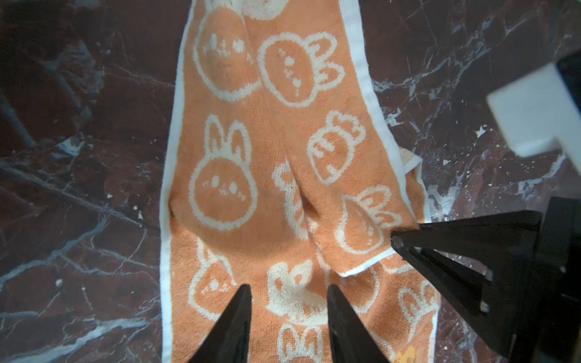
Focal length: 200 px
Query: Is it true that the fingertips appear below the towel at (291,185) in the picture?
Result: yes
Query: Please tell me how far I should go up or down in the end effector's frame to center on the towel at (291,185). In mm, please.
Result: 23 millimeters up
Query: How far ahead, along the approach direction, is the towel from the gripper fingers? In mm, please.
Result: 60 millimeters
